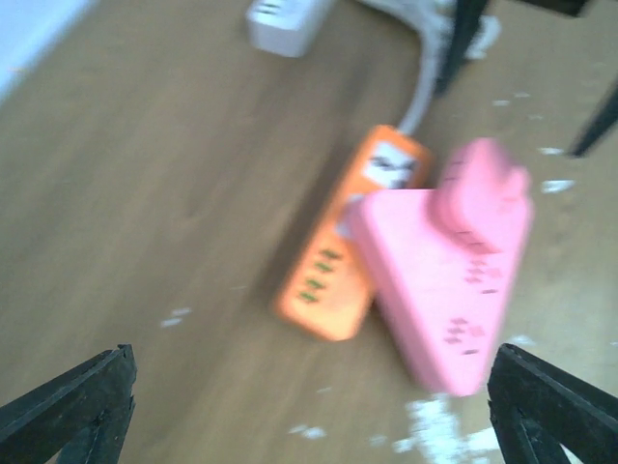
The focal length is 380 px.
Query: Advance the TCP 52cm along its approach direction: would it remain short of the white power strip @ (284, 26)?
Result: no
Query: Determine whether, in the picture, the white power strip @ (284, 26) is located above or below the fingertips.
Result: above
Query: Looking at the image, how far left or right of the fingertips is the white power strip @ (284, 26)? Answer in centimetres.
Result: 2.2 left
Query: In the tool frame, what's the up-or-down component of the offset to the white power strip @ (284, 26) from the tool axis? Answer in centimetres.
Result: 9.6 up
